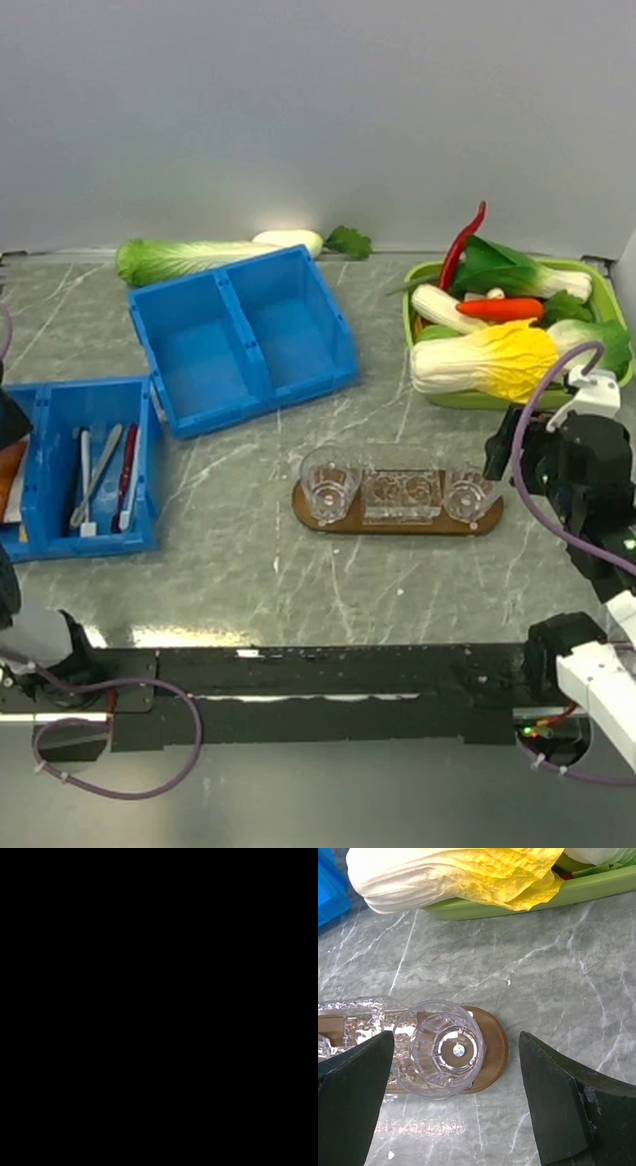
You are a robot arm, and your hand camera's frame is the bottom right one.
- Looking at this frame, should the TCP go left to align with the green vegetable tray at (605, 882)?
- nope
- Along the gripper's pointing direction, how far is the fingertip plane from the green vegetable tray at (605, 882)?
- 18.3 cm
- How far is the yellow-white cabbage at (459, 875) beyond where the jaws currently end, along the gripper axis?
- 14.6 cm
